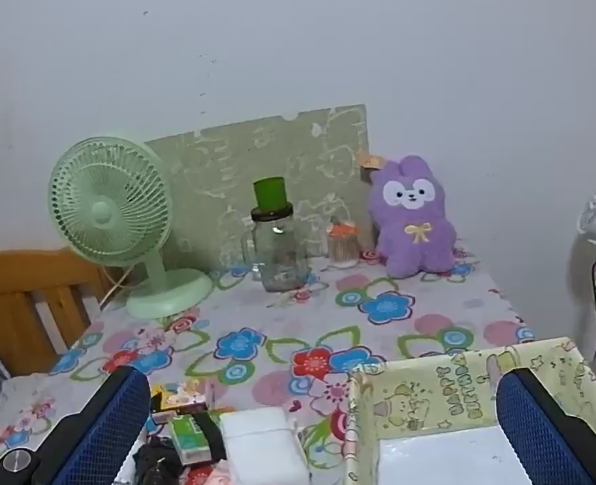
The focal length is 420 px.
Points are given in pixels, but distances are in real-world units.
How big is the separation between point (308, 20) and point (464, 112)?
34.0 centimetres

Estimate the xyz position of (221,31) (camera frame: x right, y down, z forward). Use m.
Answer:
(-0.146, -0.391, 0.704)

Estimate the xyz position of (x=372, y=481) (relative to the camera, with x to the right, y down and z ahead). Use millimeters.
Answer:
(55, 183, 281)

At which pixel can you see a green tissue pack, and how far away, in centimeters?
(195, 436), 36.7 centimeters

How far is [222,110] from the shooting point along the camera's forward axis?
75.7 centimetres

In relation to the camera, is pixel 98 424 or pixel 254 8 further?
pixel 254 8

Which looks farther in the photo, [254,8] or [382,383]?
[254,8]

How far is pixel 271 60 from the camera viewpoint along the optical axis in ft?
2.37

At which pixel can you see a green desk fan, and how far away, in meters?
(112, 214), 0.590 meters

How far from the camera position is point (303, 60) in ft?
2.35

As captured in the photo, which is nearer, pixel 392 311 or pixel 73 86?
pixel 392 311

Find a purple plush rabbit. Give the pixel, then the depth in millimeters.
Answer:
(411, 221), 679 millimeters

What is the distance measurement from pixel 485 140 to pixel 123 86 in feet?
2.36

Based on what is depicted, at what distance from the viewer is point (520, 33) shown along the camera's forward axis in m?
0.66

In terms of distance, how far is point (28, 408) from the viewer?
1.574 feet

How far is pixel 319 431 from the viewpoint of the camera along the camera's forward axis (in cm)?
39.8

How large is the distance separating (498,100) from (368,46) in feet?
0.90

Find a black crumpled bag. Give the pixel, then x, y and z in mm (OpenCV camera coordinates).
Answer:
(157, 477), at (-131, 212, 325)

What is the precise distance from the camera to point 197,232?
84.4 cm

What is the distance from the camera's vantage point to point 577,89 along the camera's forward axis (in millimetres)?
687

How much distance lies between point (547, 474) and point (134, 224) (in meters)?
0.62
